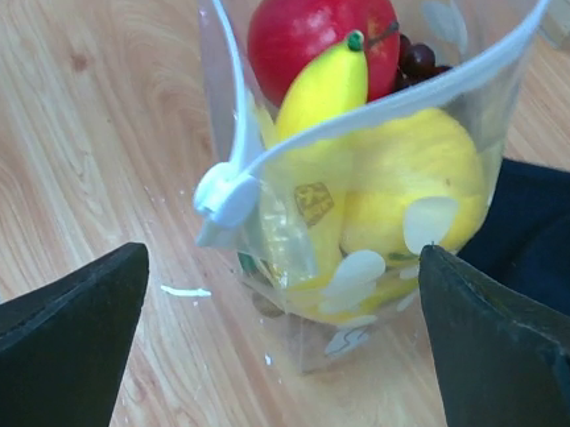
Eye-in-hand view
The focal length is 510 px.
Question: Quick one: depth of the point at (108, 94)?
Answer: About 40.4 centimetres.

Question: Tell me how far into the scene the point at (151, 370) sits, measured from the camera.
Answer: About 33.5 centimetres.

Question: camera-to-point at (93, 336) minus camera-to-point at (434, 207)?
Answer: About -7.7 centimetres.

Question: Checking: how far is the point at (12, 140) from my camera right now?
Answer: About 38.7 centimetres.

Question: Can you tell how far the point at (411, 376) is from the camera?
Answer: About 34.0 centimetres.

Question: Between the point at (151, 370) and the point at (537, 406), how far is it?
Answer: About 29.6 centimetres.

